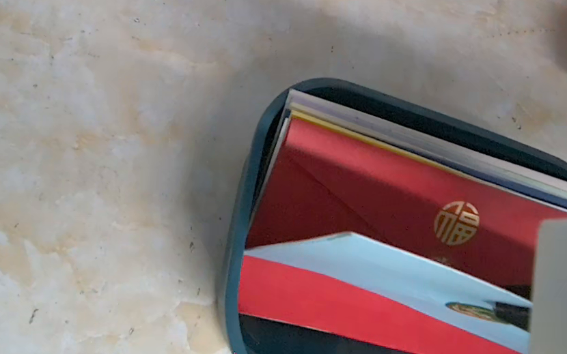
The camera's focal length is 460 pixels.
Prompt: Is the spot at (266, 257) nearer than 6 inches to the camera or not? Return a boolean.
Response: false

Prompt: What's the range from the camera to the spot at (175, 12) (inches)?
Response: roughly 12.1 inches

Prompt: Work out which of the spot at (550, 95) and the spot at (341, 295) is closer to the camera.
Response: the spot at (341, 295)

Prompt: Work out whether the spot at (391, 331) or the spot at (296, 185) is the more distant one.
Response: the spot at (391, 331)

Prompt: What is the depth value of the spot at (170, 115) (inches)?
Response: roughly 11.4 inches

